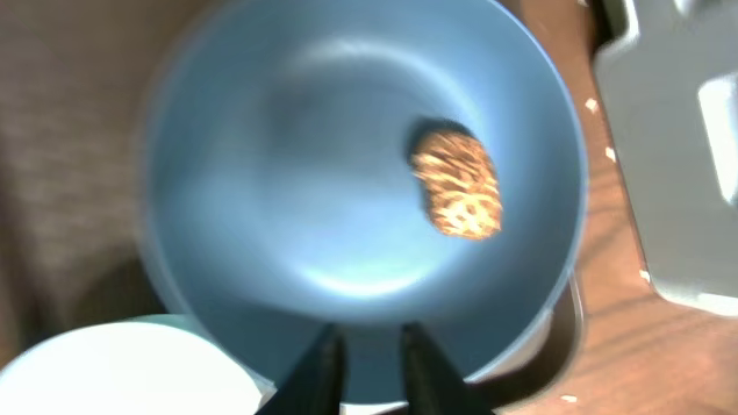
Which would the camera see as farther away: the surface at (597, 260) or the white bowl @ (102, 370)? The surface at (597, 260).
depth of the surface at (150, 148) 163 mm.
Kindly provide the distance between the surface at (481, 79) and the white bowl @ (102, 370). 234 mm.
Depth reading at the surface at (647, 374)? 246 mm.
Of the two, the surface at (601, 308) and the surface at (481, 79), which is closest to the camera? The surface at (481, 79).
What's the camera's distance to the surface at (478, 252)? 220 mm.
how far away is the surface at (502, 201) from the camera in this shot 217 mm.
